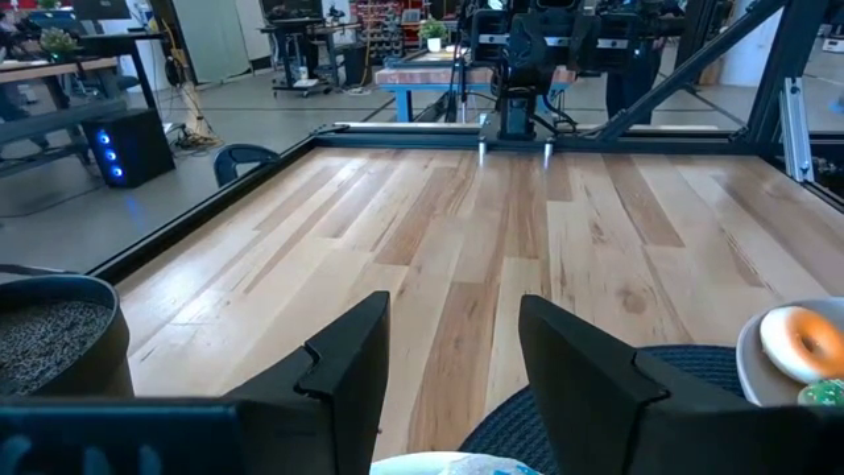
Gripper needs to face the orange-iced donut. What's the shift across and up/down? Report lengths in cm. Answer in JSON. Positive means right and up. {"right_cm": 22.3, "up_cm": -9.0}
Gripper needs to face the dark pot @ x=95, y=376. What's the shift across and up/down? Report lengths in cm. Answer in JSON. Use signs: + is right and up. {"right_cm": -15.9, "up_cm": -6.7}
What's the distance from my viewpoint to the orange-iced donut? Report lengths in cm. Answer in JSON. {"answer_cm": 26.2}
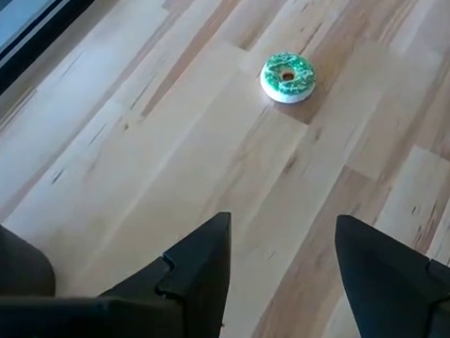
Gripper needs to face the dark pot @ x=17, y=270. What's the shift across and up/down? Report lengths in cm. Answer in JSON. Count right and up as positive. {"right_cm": -16.1, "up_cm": -7.4}
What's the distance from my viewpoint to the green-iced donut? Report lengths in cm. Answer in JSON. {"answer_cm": 31.5}
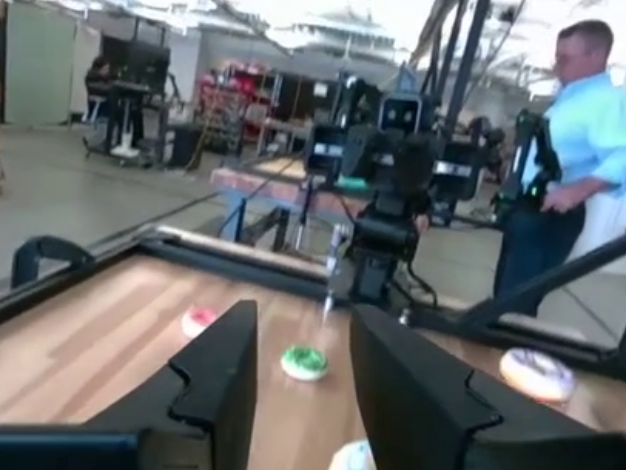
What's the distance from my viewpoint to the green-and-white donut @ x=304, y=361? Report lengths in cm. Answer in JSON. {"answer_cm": 53.6}
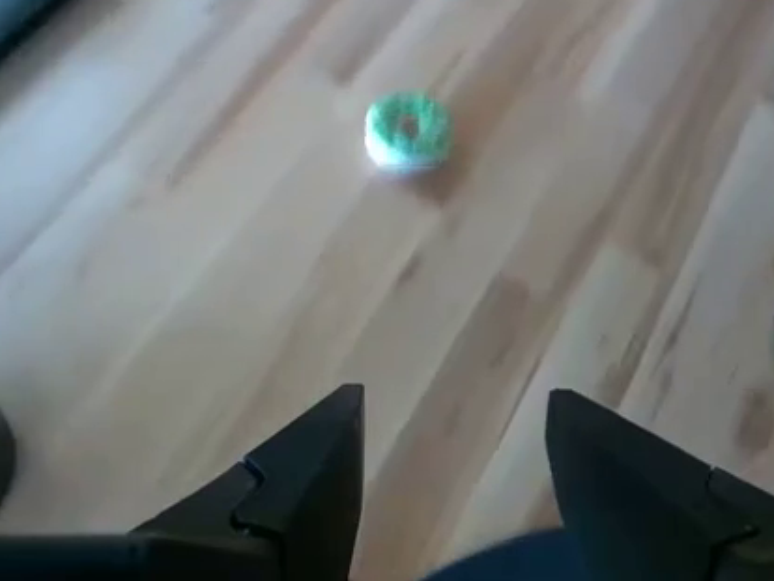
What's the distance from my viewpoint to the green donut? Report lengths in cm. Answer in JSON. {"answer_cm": 34.5}
